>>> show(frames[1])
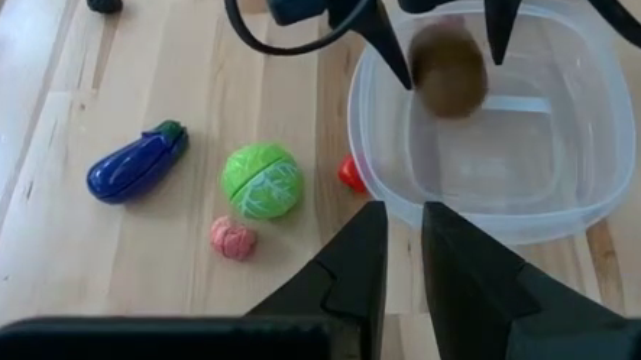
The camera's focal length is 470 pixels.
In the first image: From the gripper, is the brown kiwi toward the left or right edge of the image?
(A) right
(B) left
A
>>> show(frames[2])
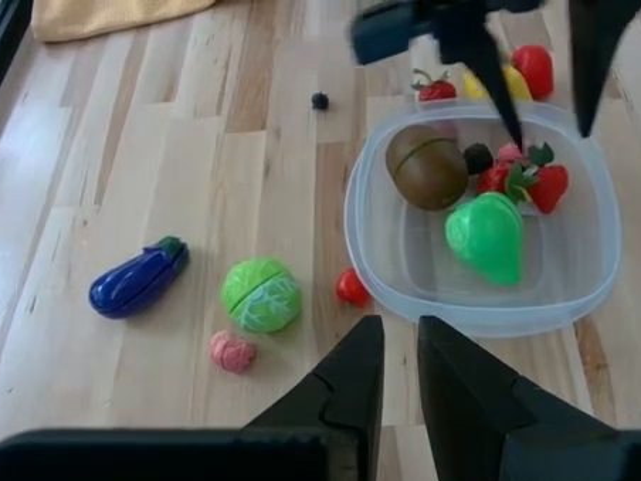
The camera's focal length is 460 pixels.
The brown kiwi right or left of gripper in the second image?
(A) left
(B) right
B
